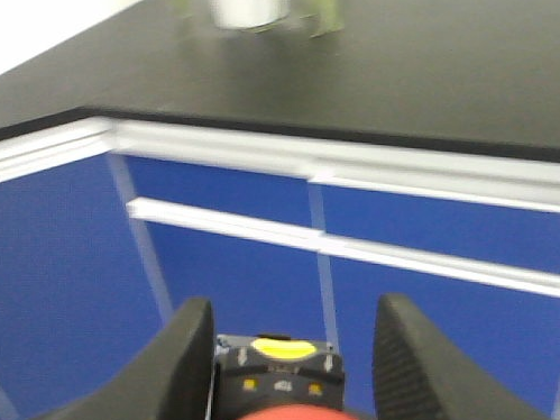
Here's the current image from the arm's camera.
Q1. Along the viewing direction, how far away is the point at column 171, row 226?
A) 1082 mm
B) 1549 mm
C) 756 mm
D) 2217 mm
A1. A

Q2. Is the point at column 533, row 37 nearer to the camera than the point at column 198, row 347, or the other way round?
A) the point at column 533, row 37
B) the point at column 198, row 347
A2. B

Q3. Determine whether the point at column 140, row 64 is located at a distance greater than 2200 mm from the camera.
A) Yes
B) No
A3. B

